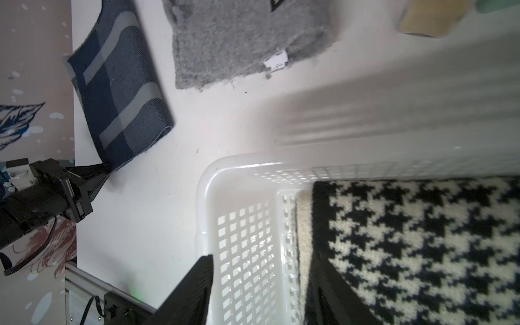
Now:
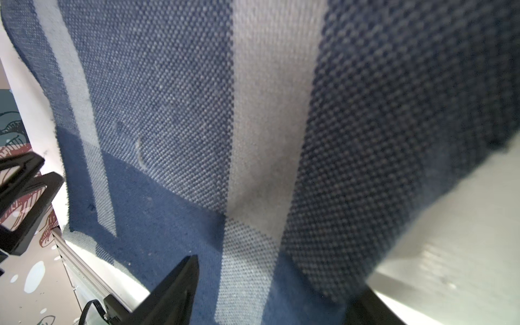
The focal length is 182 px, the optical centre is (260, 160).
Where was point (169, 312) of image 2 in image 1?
on the gripper
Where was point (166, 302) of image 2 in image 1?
on the gripper
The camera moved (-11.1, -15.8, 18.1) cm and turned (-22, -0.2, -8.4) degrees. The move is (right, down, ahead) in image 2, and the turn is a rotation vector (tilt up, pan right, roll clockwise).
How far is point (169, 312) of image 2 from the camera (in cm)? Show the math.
Same point in image 1: it moves with the camera, so can't triangulate
Depth by eye ≈ 6.8 cm
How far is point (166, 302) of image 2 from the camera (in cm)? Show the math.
Same point in image 1: it moves with the camera, so can't triangulate
Depth by eye ≈ 6.6 cm
